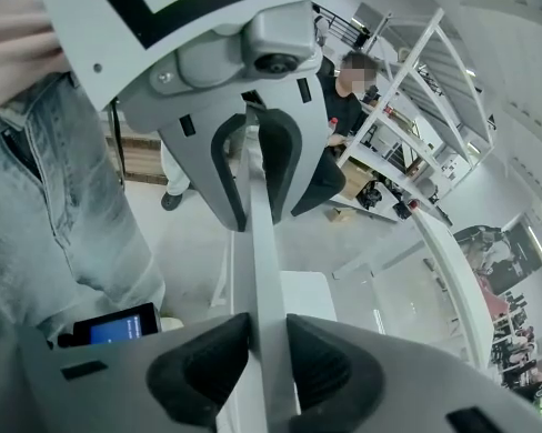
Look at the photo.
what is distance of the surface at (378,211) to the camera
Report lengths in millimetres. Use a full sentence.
Seen from the camera, the surface at (378,211) lies at a depth of 1871 millimetres.

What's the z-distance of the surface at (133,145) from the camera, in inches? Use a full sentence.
Looking through the camera, the surface at (133,145) is about 42.6 inches away.

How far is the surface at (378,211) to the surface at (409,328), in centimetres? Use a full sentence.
Between the surface at (378,211) and the surface at (409,328), the distance is 134.5 centimetres.

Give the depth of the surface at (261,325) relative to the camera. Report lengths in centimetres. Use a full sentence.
Seen from the camera, the surface at (261,325) lies at a depth of 9.0 centimetres.

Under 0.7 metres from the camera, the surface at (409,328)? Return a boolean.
false

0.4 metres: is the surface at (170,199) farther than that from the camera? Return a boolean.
true

